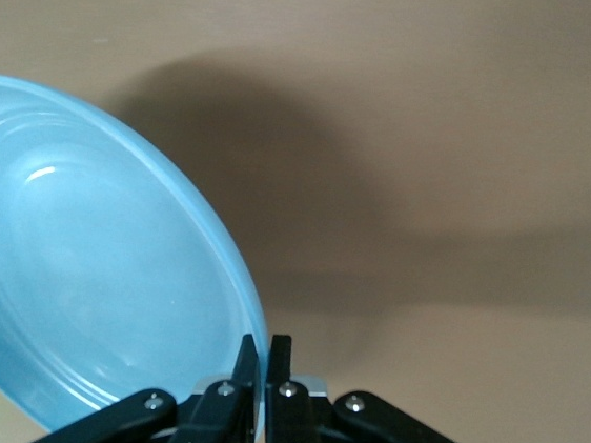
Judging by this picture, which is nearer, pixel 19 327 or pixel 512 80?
pixel 512 80

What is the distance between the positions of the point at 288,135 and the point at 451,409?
0.589 feet

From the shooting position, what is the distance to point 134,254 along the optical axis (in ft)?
0.624

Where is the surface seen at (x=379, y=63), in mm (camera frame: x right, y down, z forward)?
(33, -62, 159)

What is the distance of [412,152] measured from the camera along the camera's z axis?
17.1cm

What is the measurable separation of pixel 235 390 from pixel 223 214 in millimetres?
118

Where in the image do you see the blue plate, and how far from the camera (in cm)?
[93, 275], 20.2 cm

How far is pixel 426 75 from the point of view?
0.155m

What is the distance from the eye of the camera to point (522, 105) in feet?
0.487

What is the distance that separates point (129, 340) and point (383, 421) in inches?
6.14

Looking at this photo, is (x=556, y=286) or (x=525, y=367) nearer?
(x=556, y=286)

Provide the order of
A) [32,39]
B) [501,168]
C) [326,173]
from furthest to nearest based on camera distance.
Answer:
[32,39] → [326,173] → [501,168]

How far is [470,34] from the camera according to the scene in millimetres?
143

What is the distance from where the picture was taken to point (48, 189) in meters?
0.187

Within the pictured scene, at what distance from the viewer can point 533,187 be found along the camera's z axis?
161mm

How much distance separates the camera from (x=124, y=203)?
0.179 meters

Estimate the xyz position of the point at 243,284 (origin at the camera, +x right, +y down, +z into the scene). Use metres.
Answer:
(-0.019, 0.023, 0.149)

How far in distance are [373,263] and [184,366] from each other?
109mm
